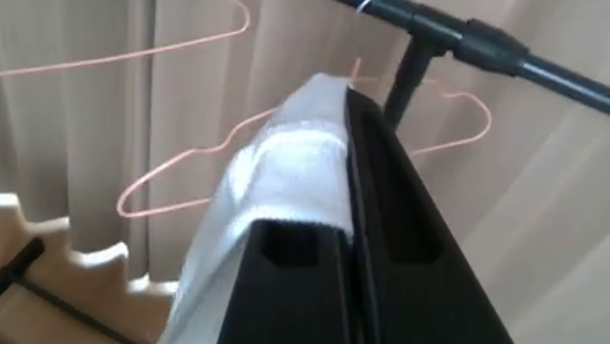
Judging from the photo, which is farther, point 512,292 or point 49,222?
point 49,222

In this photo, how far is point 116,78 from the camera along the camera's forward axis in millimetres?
1003

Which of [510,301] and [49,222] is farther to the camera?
[49,222]

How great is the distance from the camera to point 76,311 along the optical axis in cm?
138.5

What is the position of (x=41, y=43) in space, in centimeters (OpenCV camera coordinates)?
(-53.6, -26.1, 101.5)

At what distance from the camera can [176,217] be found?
4.022 feet

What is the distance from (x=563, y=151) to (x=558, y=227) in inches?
6.07

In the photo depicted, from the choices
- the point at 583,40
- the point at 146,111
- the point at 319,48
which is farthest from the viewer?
the point at 146,111

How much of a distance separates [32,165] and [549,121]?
1235 millimetres

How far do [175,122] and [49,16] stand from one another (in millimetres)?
315

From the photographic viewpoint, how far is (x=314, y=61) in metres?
0.80

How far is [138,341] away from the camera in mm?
1390

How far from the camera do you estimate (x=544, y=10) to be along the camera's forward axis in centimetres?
62.4

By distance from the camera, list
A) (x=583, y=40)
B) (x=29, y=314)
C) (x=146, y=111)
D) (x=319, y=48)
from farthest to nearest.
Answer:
(x=29, y=314), (x=146, y=111), (x=319, y=48), (x=583, y=40)

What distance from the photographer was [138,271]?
142.5cm

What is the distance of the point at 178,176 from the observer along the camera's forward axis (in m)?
1.11

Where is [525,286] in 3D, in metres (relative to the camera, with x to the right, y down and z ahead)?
(0.384, 0.198, 0.927)

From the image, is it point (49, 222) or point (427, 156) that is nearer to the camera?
point (427, 156)

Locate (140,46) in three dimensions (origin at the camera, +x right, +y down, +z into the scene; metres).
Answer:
(-0.286, -0.217, 0.873)

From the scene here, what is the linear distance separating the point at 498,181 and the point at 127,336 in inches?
41.29

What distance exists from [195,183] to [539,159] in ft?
2.27

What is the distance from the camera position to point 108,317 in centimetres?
141.2

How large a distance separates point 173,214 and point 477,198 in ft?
2.29
